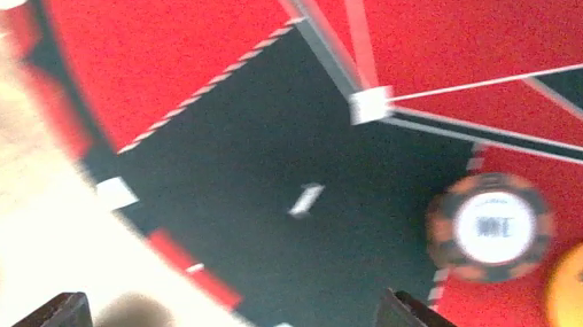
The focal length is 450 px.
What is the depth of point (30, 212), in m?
0.185
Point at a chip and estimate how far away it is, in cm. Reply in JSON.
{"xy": [491, 225], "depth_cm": 16.1}
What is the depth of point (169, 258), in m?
0.180
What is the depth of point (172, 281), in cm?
18.2
